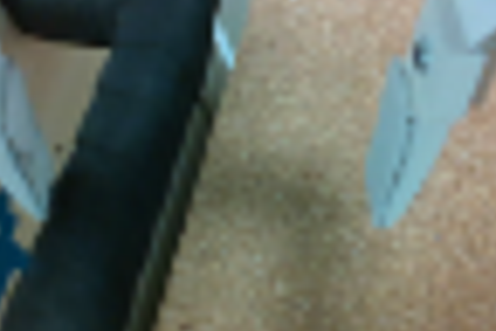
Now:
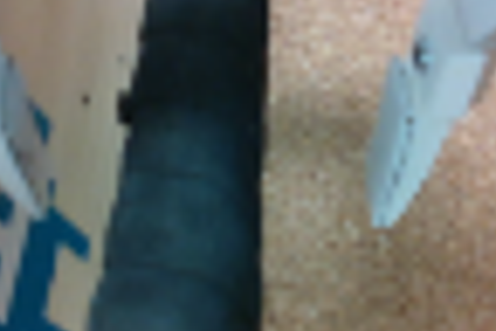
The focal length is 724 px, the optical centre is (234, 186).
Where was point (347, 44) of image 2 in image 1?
[317, 117]
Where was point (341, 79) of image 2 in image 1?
[304, 148]
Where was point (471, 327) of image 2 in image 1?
out of view
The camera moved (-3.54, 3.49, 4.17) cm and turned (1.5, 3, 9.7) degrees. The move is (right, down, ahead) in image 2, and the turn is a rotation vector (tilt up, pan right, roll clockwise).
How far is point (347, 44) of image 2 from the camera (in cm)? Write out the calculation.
Same point in image 1: (317, 117)
Lens distortion: small
With the camera's turn undone = (317, 117) rotated by (-1.5, -3, -9.7) degrees = (268, 127)
Shift in y = 127 - 44 = 83 px
Pixels from centre = 127 - 186 = -59 px
Depth = (focal length * move down - pixels from centre * move ahead) / shift = (724 * 3.49 - (-59) * 4.17) / 83 = (2526.76 - (-246.03)) / 83 = 2772.79 / 83 = 33.4 cm
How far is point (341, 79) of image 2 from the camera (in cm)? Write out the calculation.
Same point in image 1: (304, 148)
Lens distortion: small
With the camera's turn undone = (304, 148) rotated by (-1.5, -3, -9.7) degrees = (260, 159)
Shift in x = 260 - 341 = -81 px
Pixels from centre = 260 - 234 = 26 px
Depth = (focal length * move right - pixels from centre * move ahead) / shift = (724 * (-3.54) - 26 * 4.17) / (-81) = (-2562.96 - 108.42) / (-81) = -2671.38 / (-81) = 33.0 cm
